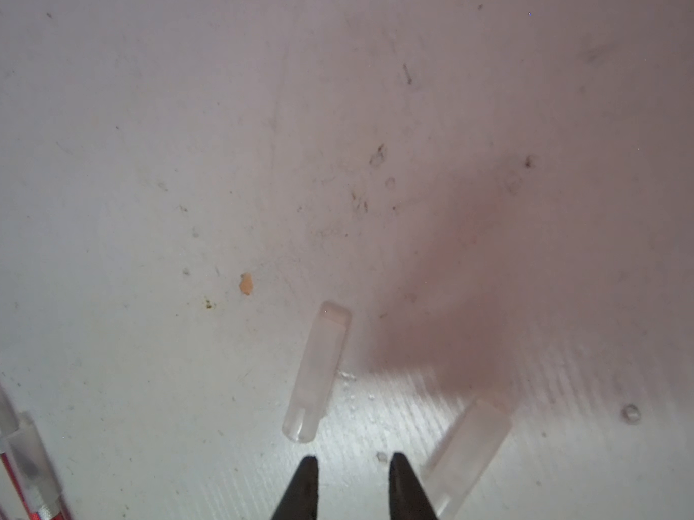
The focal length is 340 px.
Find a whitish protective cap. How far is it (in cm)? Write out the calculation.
Location: (327, 335)
Edges: (296, 442), (336, 304)
Size in the image = √((336 − 296)² + (442 − 304)²) = 144 px
Actual size ≈ 5.6 cm
Depth = focal length × actual size / size in the image = 340 × 5.6 / 144 = 13.2 cm
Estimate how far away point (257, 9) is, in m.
0.106
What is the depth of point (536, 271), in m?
0.098
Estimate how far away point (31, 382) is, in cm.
17.7
